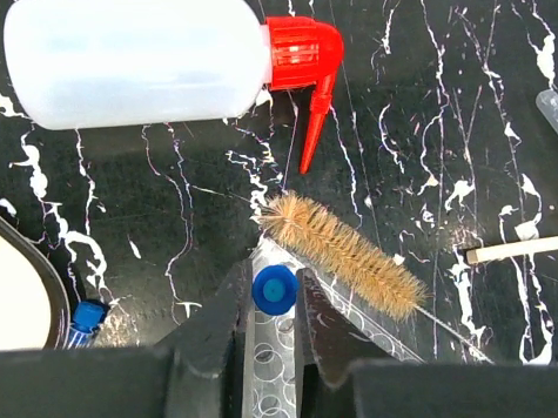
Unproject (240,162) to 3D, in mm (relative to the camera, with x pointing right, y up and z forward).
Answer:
(-21, 25, 251)

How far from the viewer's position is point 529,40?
275 mm

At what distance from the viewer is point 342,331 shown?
0.300 feet

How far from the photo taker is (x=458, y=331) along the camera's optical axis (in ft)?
0.827

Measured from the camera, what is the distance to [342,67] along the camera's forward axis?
26.2 centimetres

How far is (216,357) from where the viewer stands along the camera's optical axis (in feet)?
0.251

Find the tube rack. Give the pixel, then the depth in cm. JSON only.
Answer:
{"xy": [268, 403], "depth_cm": 23.7}

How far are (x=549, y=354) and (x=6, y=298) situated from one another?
11.49 inches

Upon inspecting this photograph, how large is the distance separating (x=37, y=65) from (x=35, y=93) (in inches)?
0.46

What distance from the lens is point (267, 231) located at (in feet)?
0.798

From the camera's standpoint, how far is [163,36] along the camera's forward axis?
20.2 cm

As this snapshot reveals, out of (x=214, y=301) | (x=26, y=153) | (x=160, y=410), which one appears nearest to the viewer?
(x=160, y=410)

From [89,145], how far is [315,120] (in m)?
0.120

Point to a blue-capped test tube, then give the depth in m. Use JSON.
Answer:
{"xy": [274, 288], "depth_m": 0.125}

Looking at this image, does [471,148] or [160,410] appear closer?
[160,410]

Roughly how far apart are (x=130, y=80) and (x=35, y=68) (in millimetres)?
38

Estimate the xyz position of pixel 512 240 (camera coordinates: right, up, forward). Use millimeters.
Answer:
(135, -18, 261)

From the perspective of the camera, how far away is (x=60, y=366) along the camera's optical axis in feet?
0.110

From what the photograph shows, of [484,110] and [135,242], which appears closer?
[135,242]
